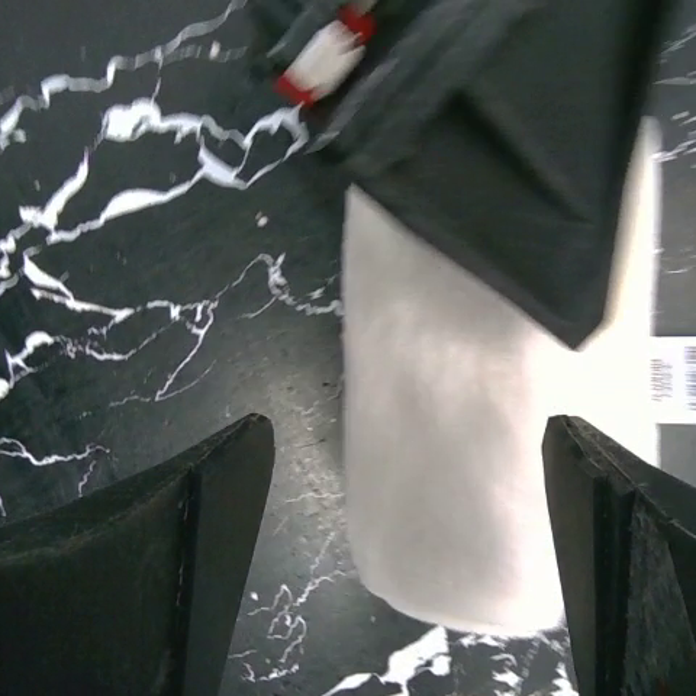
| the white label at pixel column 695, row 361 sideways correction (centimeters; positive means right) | 10.1 |
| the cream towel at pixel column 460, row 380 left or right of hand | right |
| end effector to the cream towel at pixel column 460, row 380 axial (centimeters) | 3.5 |
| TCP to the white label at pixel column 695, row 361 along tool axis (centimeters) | 5.8 |
